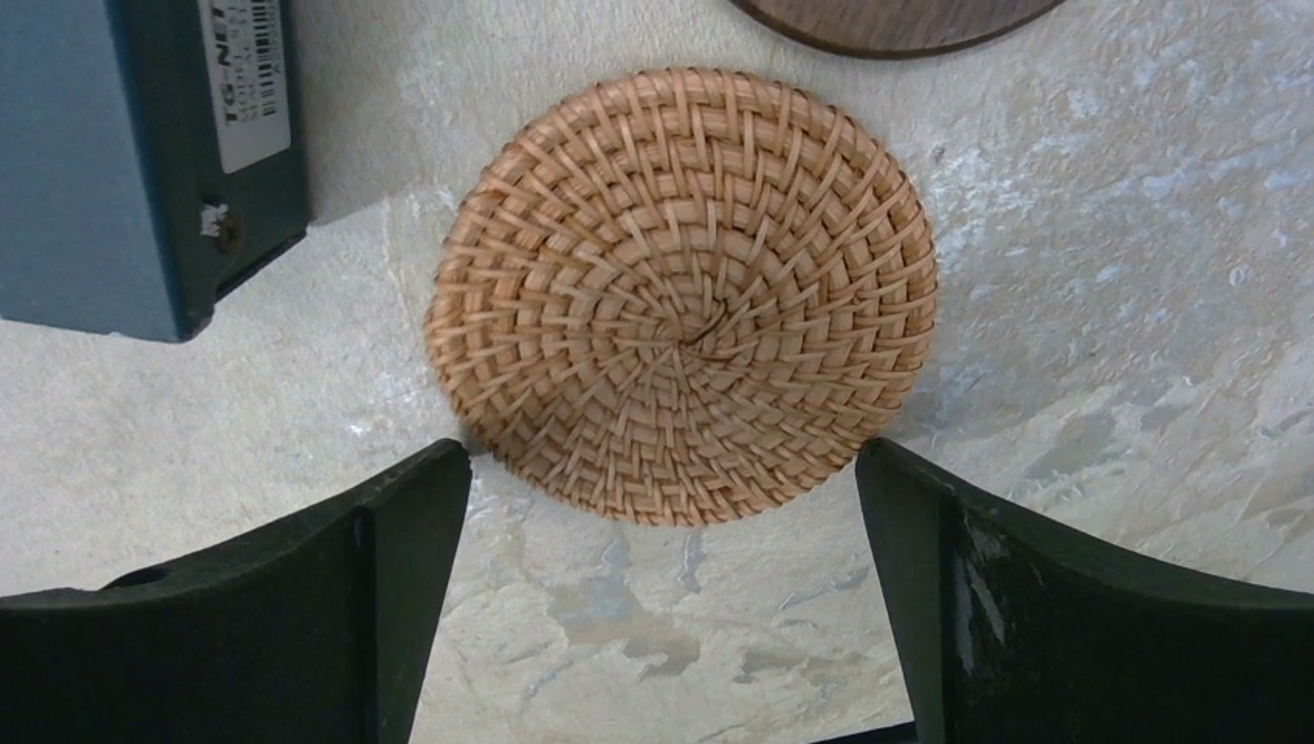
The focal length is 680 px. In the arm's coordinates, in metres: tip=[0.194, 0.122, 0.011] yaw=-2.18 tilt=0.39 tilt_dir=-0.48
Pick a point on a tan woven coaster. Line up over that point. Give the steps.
Tan woven coaster: at (682, 313)
Spot straight below the gripper: (662, 451)
Offset right in the picture ≈ 0.005 m
Offset up in the picture ≈ 0.034 m
Picture right, in the arm's axes = (cos(yaw), sin(yaw)) = (cos(-2.18), sin(-2.18)) = (-0.572, -0.820)
Picture up, in the arm's axes = (-sin(yaw), cos(yaw)) = (0.820, -0.572)
Move = offset right * picture right + offset up * picture up = 0.005 * (-0.572, -0.820) + 0.034 * (0.820, -0.572) = (0.025, -0.024) m
Target = tip + move = (0.194, 0.122) + (0.025, -0.024) = (0.219, 0.098) m
Distance to move = sqrt(0.025^2 + (-0.024)^2) = 0.035 m
Lined up already (within 0.02 m)? 0.035 >= 0.02, so no
